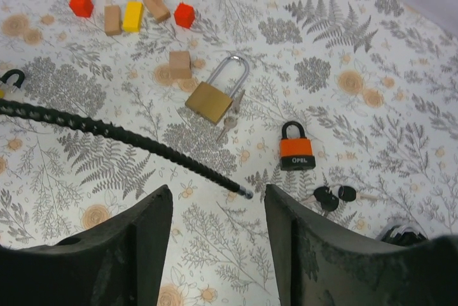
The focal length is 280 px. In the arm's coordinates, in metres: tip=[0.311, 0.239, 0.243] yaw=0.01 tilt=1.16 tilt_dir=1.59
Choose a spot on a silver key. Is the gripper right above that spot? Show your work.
Silver key: at (227, 123)
Where the gripper would land: (224, 218)
Offset right in the image ~ 0.005 m
Offset up in the image ~ 0.137 m
Image right, in the arm's axes = (cos(yaw), sin(yaw)) = (cos(0.01), sin(0.01)) = (1.000, 0.010)
Image up, in the arm's axes = (-sin(yaw), cos(yaw)) = (-0.010, 1.000)
Move = offset right * image right + offset up * image up = 0.005 * (1.000, 0.010) + 0.137 * (-0.010, 1.000) = (0.004, 0.137) m
New position = tip + move = (0.311, 0.239) + (0.004, 0.137) = (0.315, 0.376) m
Distance to move = sqrt(0.004**2 + 0.137**2) = 0.137 m
Lined up (within 0.02 m)? 0.137 >= 0.02, so no
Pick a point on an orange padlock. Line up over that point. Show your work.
Orange padlock: at (296, 152)
Where the gripper would land: (224, 218)
Offset right in the image ~ 0.099 m
Offset up in the image ~ 0.085 m
Image right, in the arm's axes = (cos(yaw), sin(yaw)) = (cos(0.01), sin(0.01)) = (1.000, 0.010)
Image up, in the arm's axes = (-sin(yaw), cos(yaw)) = (-0.010, 1.000)
Move = offset right * image right + offset up * image up = 0.099 * (1.000, 0.010) + 0.085 * (-0.010, 1.000) = (0.098, 0.086) m
New position = tip + move = (0.311, 0.239) + (0.098, 0.086) = (0.409, 0.325) m
Distance to move = sqrt(0.098**2 + 0.086**2) = 0.130 m
Lined up before the move (within 0.02 m)? 0.130 >= 0.02, so no
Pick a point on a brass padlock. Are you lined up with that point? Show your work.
Brass padlock: at (209, 100)
Where the gripper would land: (224, 218)
Offset right in the image ~ -0.020 m
Offset up in the image ~ 0.167 m
Image right, in the arm's axes = (cos(yaw), sin(yaw)) = (cos(0.01), sin(0.01)) = (1.000, 0.010)
Image up, in the arm's axes = (-sin(yaw), cos(yaw)) = (-0.010, 1.000)
Move = offset right * image right + offset up * image up = -0.020 * (1.000, 0.010) + 0.167 * (-0.010, 1.000) = (-0.022, 0.167) m
New position = tip + move = (0.311, 0.239) + (-0.022, 0.167) = (0.289, 0.406) m
Distance to move = sqrt((-0.022)**2 + 0.167**2) = 0.168 m
Lined up (within 0.02 m)? 0.168 >= 0.02, so no
